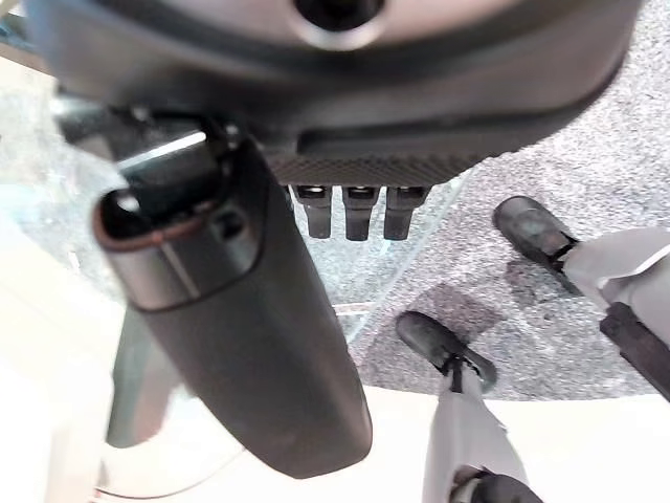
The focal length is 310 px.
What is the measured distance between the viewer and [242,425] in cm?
8.5

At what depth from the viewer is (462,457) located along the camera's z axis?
295 mm

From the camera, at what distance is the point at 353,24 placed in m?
0.042

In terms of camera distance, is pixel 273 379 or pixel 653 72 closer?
pixel 273 379

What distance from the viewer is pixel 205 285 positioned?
61 mm

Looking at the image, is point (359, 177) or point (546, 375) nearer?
point (359, 177)

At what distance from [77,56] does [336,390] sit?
0.296 ft

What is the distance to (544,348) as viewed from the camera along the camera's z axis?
0.571m

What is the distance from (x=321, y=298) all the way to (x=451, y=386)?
1.503 feet

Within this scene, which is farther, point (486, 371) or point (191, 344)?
point (486, 371)

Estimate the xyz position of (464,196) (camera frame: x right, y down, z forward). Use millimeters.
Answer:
(238, -116, 573)

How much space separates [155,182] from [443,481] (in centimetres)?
33.1

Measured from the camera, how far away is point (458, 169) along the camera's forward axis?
0.081m

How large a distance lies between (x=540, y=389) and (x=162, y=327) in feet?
2.316

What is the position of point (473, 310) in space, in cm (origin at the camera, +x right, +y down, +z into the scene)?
(26.6, 9.5, 59.6)

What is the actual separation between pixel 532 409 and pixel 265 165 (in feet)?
2.388

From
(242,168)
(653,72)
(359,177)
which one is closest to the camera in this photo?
(242,168)

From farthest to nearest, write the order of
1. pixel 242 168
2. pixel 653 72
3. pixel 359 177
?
pixel 653 72, pixel 359 177, pixel 242 168

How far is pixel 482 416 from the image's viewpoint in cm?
37.6

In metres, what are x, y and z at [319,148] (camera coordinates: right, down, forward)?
(-0.003, -0.021, 0.061)

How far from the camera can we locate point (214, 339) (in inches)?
2.70

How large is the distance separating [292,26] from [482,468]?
350 mm

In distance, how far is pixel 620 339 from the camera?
27.4 centimetres
